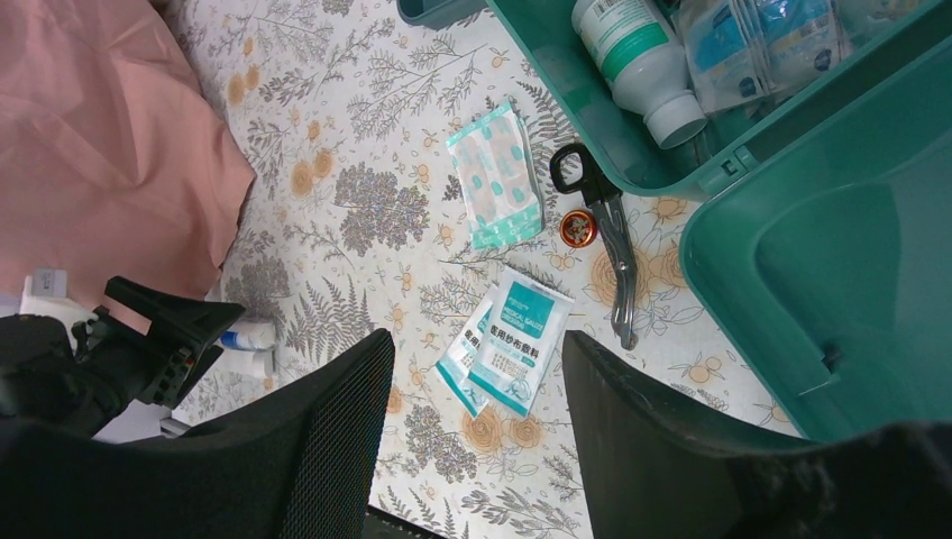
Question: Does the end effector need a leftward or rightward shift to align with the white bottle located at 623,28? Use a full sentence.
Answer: In this image, the white bottle located at 623,28 sits on the gripper's right.

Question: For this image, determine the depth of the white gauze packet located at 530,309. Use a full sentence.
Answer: The distance between the lens and the white gauze packet located at 530,309 is 35.7 cm.

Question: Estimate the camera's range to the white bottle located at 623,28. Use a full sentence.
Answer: The distance from the camera to the white bottle located at 623,28 is 26.5 cm.

